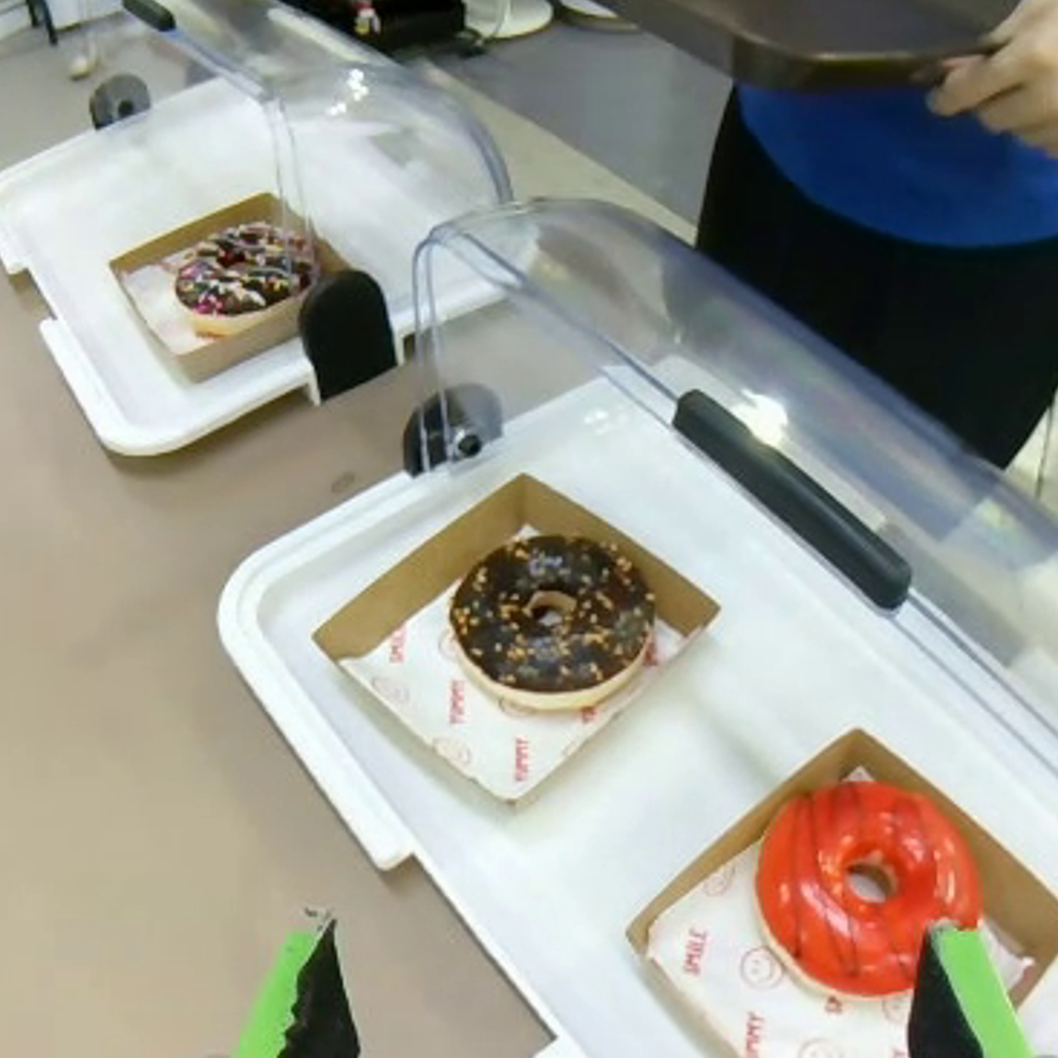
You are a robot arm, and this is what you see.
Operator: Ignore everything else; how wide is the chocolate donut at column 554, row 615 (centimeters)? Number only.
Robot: 9.3
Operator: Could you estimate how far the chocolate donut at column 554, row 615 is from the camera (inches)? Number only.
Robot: 18.8
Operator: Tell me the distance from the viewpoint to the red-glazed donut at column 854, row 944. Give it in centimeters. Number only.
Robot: 38.6
